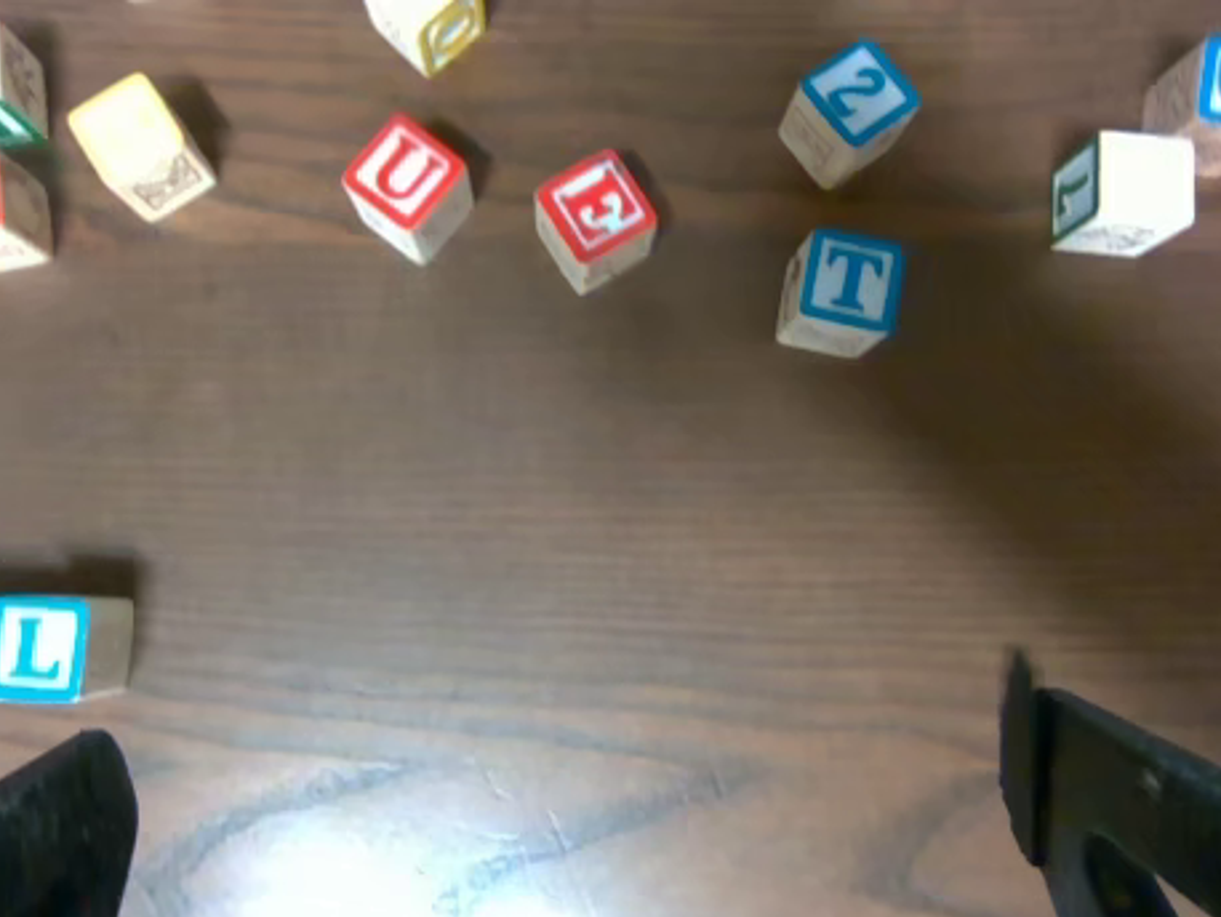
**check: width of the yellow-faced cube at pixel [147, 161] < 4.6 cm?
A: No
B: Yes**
B

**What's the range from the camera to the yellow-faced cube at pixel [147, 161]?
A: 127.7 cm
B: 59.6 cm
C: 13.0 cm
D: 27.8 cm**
D

